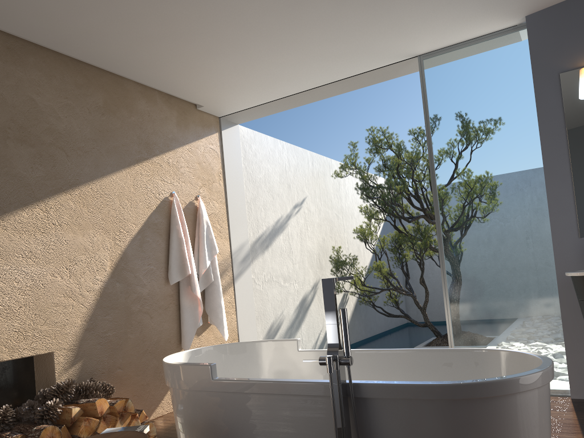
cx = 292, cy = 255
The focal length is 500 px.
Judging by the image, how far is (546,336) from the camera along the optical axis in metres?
4.03

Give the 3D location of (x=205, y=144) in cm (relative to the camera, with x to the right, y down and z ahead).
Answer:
(-93, -120, 542)

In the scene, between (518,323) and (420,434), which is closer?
(420,434)

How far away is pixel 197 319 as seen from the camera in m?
4.85

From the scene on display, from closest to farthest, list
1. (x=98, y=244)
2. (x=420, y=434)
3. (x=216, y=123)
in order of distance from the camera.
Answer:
(x=420, y=434) → (x=98, y=244) → (x=216, y=123)

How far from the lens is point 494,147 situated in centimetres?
422

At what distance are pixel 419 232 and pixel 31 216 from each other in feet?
16.3

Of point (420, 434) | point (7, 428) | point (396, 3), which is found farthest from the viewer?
point (396, 3)

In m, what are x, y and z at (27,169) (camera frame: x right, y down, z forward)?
(-1.91, -0.62, 3.63)

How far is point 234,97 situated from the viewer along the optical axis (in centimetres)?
513

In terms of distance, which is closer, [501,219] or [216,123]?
[501,219]

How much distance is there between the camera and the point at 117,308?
4191 millimetres

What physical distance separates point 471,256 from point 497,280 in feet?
0.92

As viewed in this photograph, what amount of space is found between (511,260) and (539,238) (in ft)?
0.89

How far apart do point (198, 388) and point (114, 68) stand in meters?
2.97

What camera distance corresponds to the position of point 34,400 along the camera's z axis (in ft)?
11.5

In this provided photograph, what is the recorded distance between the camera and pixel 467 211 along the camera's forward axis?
14.2 ft

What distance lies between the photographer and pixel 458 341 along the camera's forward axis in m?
4.38

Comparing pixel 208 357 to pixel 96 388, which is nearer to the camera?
pixel 208 357

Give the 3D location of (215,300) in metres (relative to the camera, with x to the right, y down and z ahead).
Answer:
(-0.77, 0.45, 5.08)

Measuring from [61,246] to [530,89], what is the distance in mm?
3893

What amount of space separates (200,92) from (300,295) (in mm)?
3046

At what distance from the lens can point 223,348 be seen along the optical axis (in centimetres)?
335
